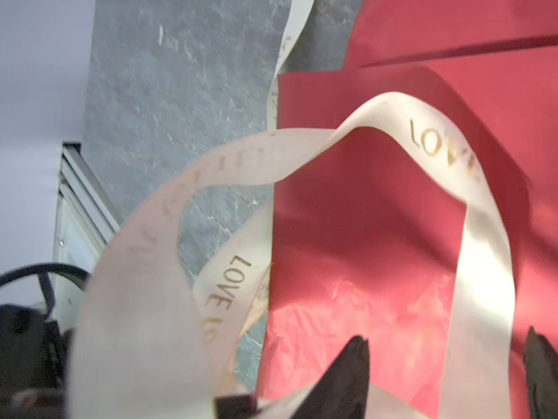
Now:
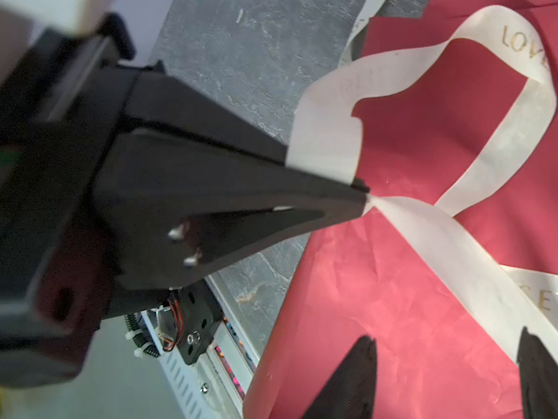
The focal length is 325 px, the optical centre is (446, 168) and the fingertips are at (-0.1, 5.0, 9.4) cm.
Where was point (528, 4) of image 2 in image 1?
[478, 43]
